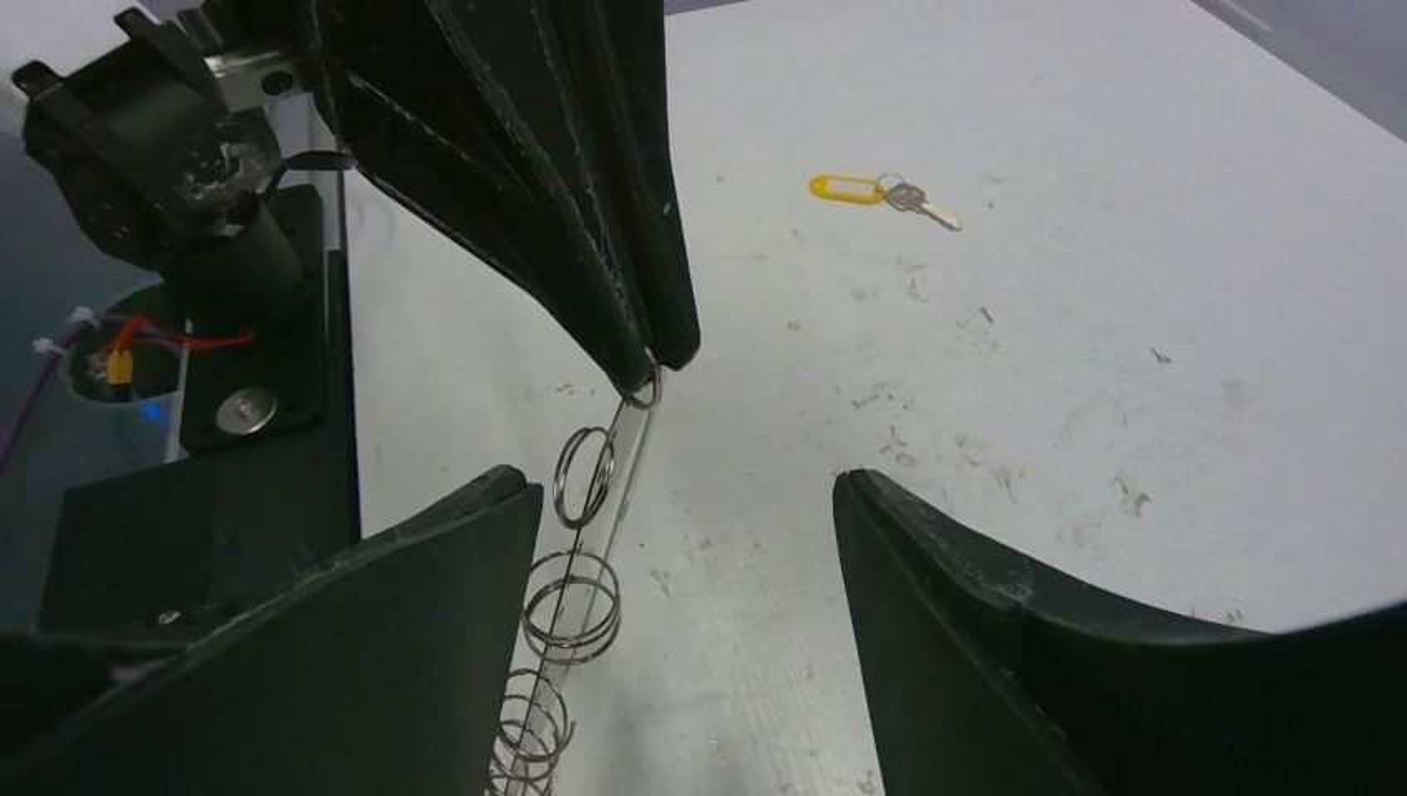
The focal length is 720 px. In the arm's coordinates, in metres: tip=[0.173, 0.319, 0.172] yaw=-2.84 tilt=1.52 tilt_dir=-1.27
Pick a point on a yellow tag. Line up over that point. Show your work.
Yellow tag: at (847, 189)
Where the gripper would land: (702, 702)
Gap right in the image ~ 0.098 m
Gap up in the image ~ 0.317 m
Image right, in the arm's axes = (cos(yaw), sin(yaw)) = (cos(-2.84), sin(-2.84)) = (-0.955, -0.297)
Image up, in the arm's axes = (-sin(yaw), cos(yaw)) = (0.297, -0.955)
Move = gap right * image right + gap up * image up = 0.098 * (-0.955, -0.297) + 0.317 * (0.297, -0.955) = (0.001, -0.332) m
New position = tip + move = (0.173, 0.319) + (0.001, -0.332) = (0.174, -0.013) m
Length of the move = sqrt(0.001**2 + (-0.332)**2) = 0.332 m
Already lined up (within 0.02 m)? 0.332 >= 0.02, so no
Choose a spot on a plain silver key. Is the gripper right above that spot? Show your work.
Plain silver key: at (906, 198)
Where the gripper would land: (702, 702)
Gap right in the image ~ 0.135 m
Gap up in the image ~ 0.308 m
Image right, in the arm's axes = (cos(yaw), sin(yaw)) = (cos(-2.84), sin(-2.84)) = (-0.955, -0.297)
Image up, in the arm's axes = (-sin(yaw), cos(yaw)) = (0.297, -0.955)
Move = gap right * image right + gap up * image up = 0.135 * (-0.955, -0.297) + 0.308 * (0.297, -0.955) = (-0.037, -0.334) m
New position = tip + move = (0.173, 0.319) + (-0.037, -0.334) = (0.136, -0.015) m
Length of the move = sqrt((-0.037)**2 + (-0.334)**2) = 0.336 m
Lined up (within 0.02 m)? 0.336 >= 0.02, so no
